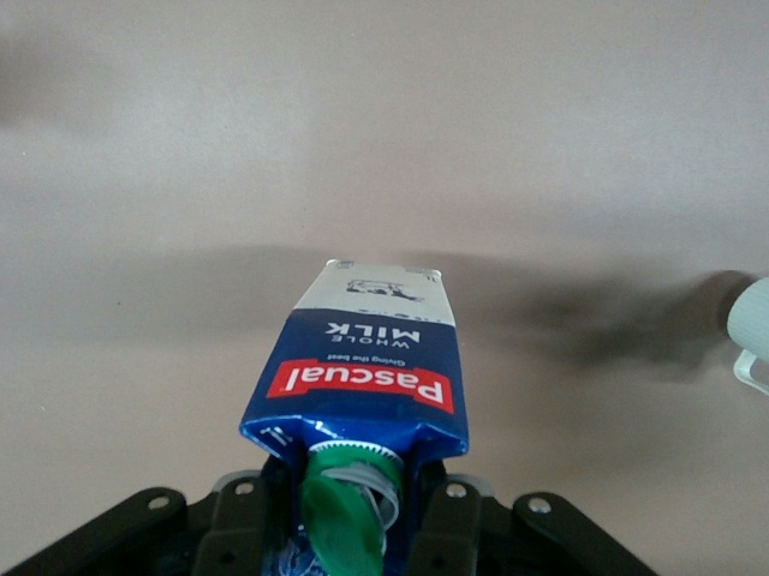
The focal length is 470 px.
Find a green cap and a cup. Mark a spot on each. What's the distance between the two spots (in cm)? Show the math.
Green cap: at (340, 521), depth ≈ 11.9 cm
Cup: at (749, 315), depth ≈ 43.0 cm
Difference across the image ≈ 35.1 cm
Depth difference = 43.0 − 11.9 = 31.1 cm
Total distance = √(difference across the image² + depth difference²) = √(35.1² + 31.1²) = 46.9 cm
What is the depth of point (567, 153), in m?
0.433
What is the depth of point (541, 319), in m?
0.472
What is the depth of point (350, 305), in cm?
19.8
